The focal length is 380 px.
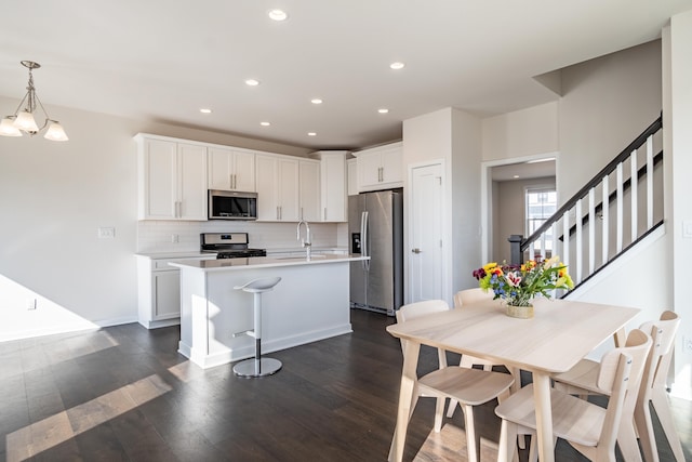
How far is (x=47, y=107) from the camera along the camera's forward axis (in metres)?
4.35

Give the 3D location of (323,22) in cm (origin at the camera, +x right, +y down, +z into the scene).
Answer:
(-15, -145, 267)

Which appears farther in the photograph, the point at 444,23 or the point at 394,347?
the point at 394,347

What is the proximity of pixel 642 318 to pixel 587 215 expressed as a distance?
141 cm

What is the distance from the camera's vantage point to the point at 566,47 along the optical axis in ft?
10.2

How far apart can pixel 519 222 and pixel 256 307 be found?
8054 mm

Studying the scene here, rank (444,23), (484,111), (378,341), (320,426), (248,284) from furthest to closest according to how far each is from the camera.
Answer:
(484,111)
(378,341)
(248,284)
(444,23)
(320,426)

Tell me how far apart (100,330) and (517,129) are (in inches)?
222

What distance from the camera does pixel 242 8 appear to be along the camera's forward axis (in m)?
2.49

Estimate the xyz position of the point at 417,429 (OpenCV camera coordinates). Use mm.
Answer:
(420, 1156, 2238)

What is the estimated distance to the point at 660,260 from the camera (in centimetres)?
281

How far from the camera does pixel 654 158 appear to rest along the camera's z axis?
3.48 metres

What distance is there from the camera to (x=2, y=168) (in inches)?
161

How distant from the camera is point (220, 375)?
3078mm

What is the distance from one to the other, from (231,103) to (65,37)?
1.72m

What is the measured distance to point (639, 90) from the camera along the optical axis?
3959 mm

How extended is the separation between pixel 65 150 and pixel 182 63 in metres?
2.26

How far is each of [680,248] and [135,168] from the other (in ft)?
18.4

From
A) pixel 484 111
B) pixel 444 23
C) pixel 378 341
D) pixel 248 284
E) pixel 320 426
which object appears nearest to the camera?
pixel 320 426

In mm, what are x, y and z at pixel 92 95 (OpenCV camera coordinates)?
(-2691, -1434, 4066)

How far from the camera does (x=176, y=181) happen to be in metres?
4.97

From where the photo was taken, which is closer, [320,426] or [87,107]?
[320,426]

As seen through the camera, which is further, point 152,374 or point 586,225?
point 586,225
